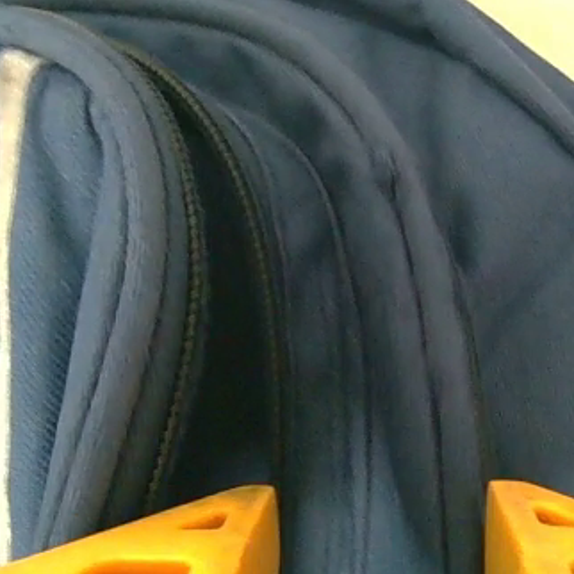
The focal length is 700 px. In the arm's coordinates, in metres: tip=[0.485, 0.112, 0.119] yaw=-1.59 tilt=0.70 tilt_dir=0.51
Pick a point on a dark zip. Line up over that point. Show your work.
Dark zip: at (195, 287)
Going straight down, the gripper lands at: (391, 511)
Gap right in the picture ≈ -0.020 m
Gap up in the picture ≈ 0.031 m
Picture right, in the arm's axes = (cos(yaw), sin(yaw)) = (cos(-1.59), sin(-1.59)) = (-0.019, -1.000)
Picture up, in the arm's axes = (-sin(yaw), cos(yaw)) = (1.000, -0.019)
Move = gap right × picture right + gap up × picture up = -0.020 × (-0.019, -1.000) + 0.031 × (1.000, -0.019) = (0.031, 0.019) m
Target = tip + move = (0.485, 0.112) + (0.031, 0.019) = (0.516, 0.131) m
Length of the move = √(0.031² + 0.019²) = 0.036 m
Already lined up (within 0.02 m)? 0.036 ≥ 0.02, so no
